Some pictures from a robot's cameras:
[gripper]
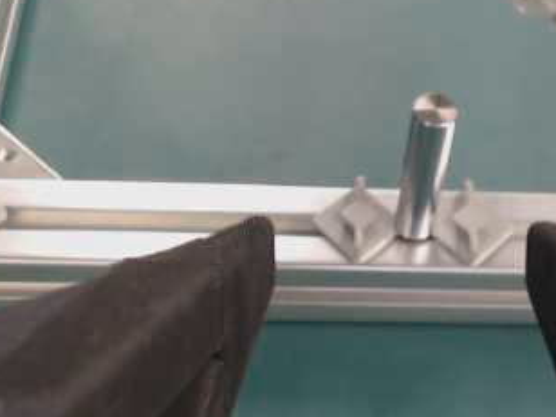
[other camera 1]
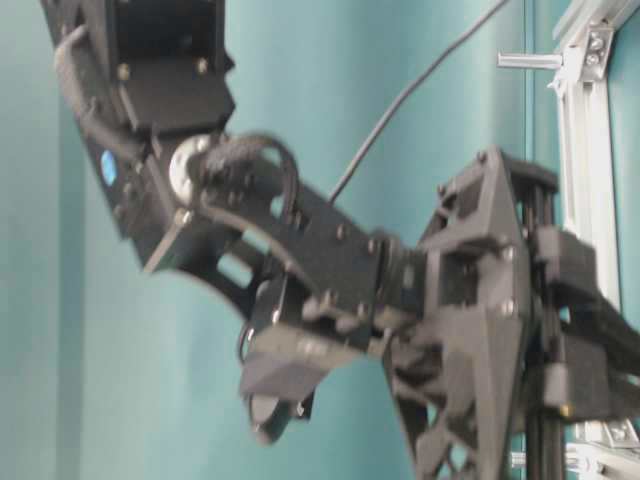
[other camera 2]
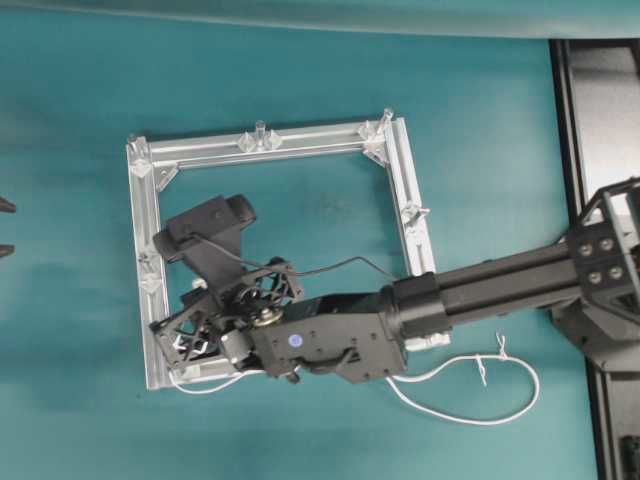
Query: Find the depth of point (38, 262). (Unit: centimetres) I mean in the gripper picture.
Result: About 33.0 centimetres
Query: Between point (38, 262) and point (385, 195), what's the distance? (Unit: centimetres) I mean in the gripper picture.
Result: About 10.2 centimetres
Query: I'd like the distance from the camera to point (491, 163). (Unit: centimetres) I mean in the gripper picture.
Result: About 38.9 centimetres
